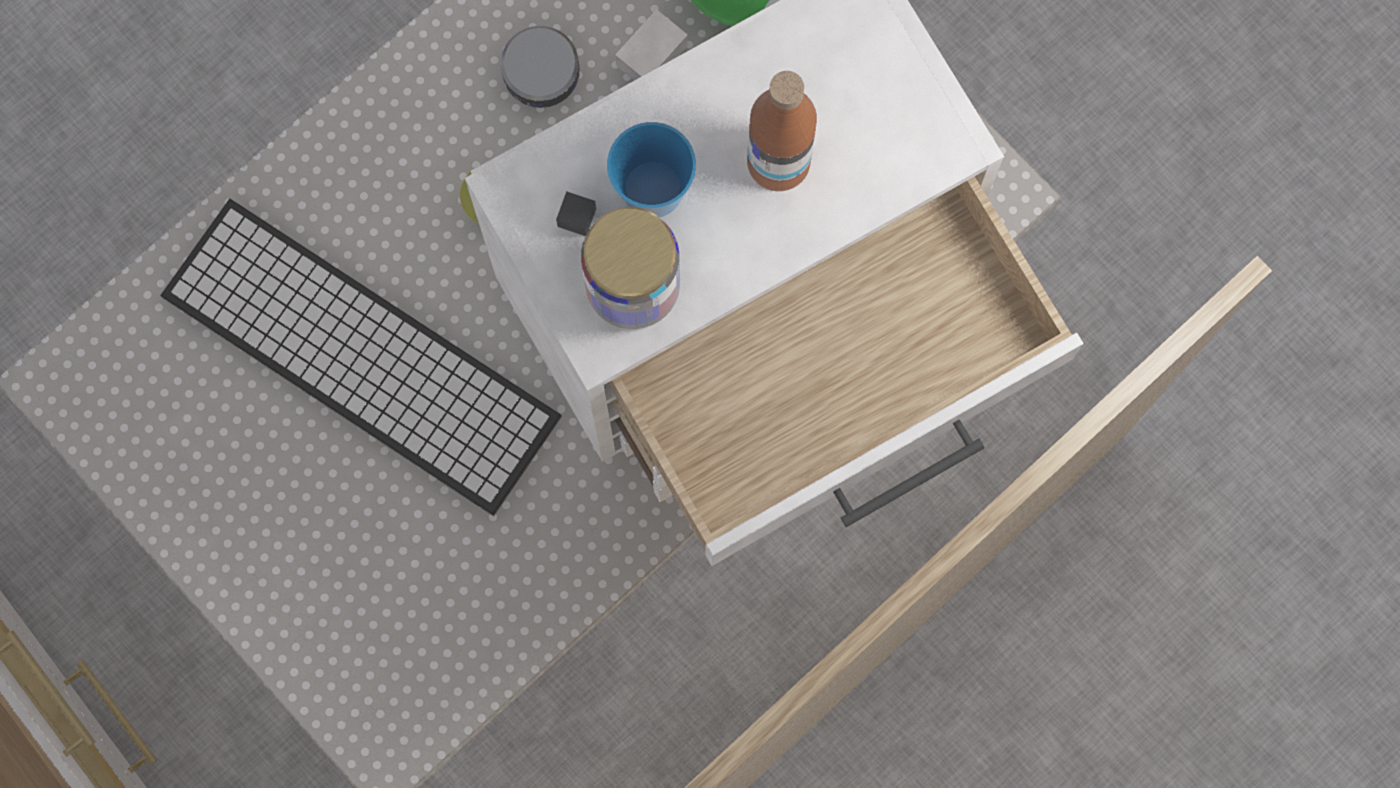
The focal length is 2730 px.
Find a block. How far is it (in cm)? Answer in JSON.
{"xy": [651, 46], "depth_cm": 296.4}
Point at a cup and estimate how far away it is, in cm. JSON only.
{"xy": [651, 167], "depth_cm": 255.7}
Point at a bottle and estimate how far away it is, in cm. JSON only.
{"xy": [781, 134], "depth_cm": 240.1}
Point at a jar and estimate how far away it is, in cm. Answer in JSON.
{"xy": [631, 268], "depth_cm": 241.0}
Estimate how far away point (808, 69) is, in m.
2.580
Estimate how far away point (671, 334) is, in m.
2.531
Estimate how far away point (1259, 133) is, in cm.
362.3
